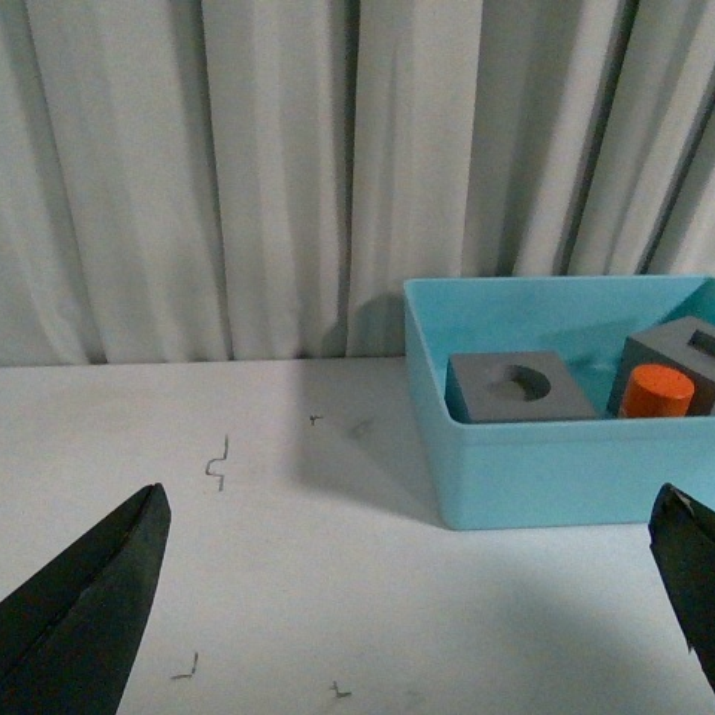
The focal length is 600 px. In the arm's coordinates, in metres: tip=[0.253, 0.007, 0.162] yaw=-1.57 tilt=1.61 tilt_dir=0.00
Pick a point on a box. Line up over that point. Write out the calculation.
Box: at (583, 469)
Going straight down, the gripper lands: below the picture
Offset right in the picture ~ 0.158 m
Offset up in the picture ~ 0.242 m
Picture right, in the arm's axes = (cos(yaw), sin(yaw)) = (cos(-1.57), sin(-1.57)) = (0.001, -1.000)
Picture up, in the arm's axes = (-sin(yaw), cos(yaw)) = (1.000, 0.001)
Move = offset right * picture right + offset up * picture up = 0.158 * (0.001, -1.000) + 0.242 * (1.000, 0.001) = (0.242, -0.158) m
New position = tip + move = (0.253, 0.007) + (0.242, -0.158) = (0.495, -0.151) m
Distance to move = sqrt(0.242**2 + (-0.158)**2) = 0.289 m
Lined up to begin with (within 0.02 m)? 0.289 >= 0.02, so no
